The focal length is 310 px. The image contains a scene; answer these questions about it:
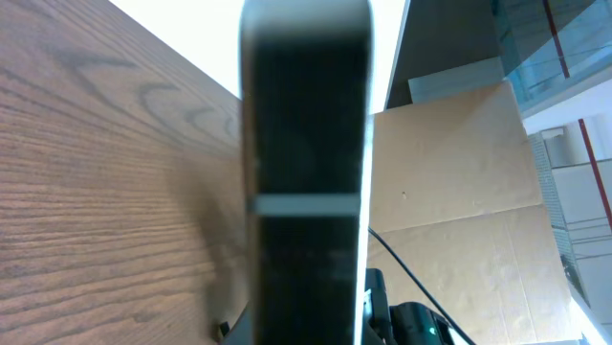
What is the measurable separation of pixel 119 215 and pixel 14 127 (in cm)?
11.1

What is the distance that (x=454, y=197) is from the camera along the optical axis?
1016 millimetres

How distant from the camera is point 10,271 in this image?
0.203m

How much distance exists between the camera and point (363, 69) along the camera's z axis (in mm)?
44

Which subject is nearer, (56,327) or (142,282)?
(56,327)

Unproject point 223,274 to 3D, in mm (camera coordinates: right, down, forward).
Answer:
(-133, 157, 479)

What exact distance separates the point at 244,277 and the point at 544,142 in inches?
138.25

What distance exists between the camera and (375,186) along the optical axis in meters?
1.073

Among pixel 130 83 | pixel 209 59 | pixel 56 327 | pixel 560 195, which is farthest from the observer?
pixel 560 195

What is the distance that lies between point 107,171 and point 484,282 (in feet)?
3.503

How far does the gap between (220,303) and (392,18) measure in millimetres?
529

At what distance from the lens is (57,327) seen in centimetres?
22.3

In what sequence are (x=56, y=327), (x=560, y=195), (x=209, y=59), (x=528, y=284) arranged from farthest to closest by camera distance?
(x=560, y=195)
(x=528, y=284)
(x=209, y=59)
(x=56, y=327)

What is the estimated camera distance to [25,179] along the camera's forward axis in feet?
0.729

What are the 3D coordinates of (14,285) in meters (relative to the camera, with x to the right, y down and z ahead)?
(-0.194, 0.074, 0.203)

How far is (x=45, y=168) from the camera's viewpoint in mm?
239

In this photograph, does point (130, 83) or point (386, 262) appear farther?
point (386, 262)

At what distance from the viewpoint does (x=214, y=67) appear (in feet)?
1.829

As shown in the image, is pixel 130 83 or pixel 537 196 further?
pixel 537 196

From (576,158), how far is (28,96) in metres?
3.836

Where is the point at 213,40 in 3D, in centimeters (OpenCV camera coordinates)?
(-14.6, -20.1, 47.0)

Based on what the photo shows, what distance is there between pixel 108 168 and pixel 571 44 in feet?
11.070

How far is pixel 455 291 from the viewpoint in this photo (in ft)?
3.251
